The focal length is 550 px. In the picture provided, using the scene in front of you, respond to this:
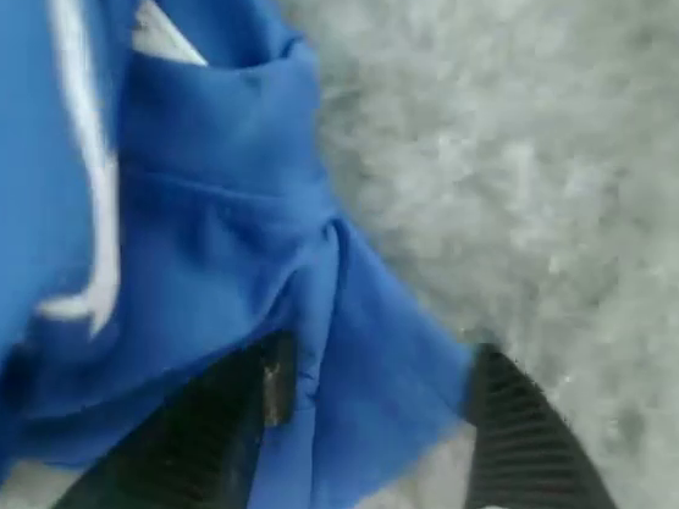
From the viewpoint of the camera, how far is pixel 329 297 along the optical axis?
125 mm

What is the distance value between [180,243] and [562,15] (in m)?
0.10

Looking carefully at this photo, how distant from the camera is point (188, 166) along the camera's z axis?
0.12 metres

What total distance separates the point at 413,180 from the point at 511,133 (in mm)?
25

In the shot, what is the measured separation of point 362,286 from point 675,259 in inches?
3.11

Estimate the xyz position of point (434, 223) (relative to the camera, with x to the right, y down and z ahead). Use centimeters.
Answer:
(2.3, -0.8, 13.9)

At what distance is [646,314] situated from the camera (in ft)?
0.47

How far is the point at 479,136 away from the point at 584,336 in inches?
2.30

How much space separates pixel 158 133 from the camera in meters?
0.12

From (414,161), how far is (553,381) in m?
0.07

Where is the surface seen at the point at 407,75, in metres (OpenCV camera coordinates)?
(0.015, -0.041, 0.129)

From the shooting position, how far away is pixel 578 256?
0.462 feet

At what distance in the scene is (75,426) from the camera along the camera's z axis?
0.13 metres

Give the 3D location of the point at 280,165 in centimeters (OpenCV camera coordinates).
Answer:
(-1.2, -1.9, 11.6)

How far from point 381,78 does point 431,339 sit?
0.06 m

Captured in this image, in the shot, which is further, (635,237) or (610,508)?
(635,237)

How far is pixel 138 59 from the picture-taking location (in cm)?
11.0

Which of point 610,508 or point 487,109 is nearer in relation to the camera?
point 610,508

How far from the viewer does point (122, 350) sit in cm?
12.7

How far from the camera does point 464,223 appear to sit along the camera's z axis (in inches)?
5.46
